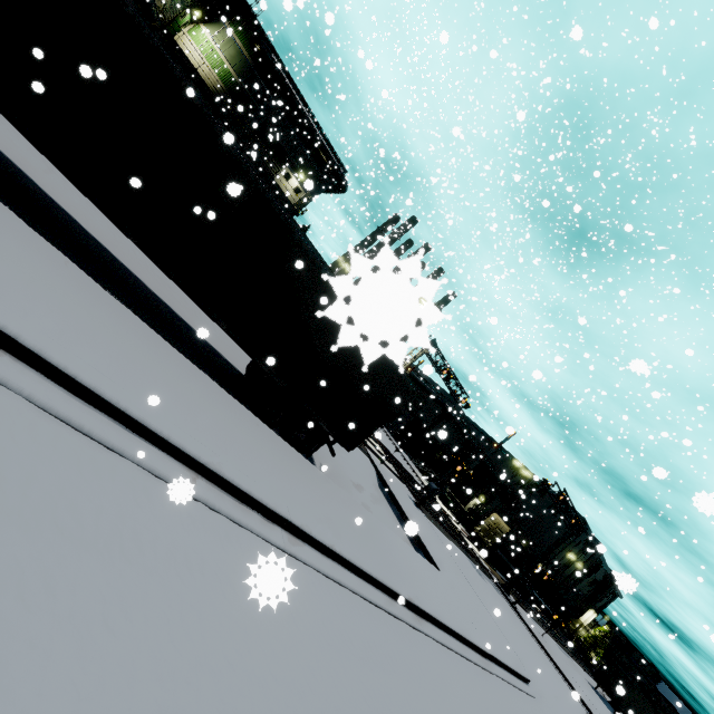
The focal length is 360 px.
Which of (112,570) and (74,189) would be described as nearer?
(112,570)

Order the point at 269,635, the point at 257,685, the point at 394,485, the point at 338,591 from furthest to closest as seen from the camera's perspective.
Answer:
the point at 394,485, the point at 338,591, the point at 269,635, the point at 257,685

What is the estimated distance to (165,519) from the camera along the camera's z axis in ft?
13.2

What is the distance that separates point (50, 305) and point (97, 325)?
2.25 ft

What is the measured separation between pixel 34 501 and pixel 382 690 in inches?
210

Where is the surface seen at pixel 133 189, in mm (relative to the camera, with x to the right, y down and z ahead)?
(-4229, -3175, 6750)

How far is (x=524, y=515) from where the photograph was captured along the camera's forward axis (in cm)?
6531

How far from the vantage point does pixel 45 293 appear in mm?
4625

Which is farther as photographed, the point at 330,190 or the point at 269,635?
the point at 330,190

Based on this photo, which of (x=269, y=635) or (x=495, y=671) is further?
(x=495, y=671)

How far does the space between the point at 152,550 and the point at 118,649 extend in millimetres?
955

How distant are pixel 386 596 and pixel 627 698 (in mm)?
49566

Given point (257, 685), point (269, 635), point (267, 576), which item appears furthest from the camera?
point (269, 635)

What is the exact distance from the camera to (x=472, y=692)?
328 inches

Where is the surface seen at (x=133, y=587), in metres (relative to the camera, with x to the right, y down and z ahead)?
(-1.97, 2.03, 3.15)

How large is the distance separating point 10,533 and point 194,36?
4003 centimetres

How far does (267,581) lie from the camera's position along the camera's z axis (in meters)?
0.98

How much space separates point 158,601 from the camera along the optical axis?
3.26m

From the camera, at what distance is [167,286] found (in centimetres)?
1128

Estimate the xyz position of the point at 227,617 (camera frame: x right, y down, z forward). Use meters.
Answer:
(-1.38, 2.77, 3.79)

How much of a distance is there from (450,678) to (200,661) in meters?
7.15

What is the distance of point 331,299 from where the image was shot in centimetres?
884

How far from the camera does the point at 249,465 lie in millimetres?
6141
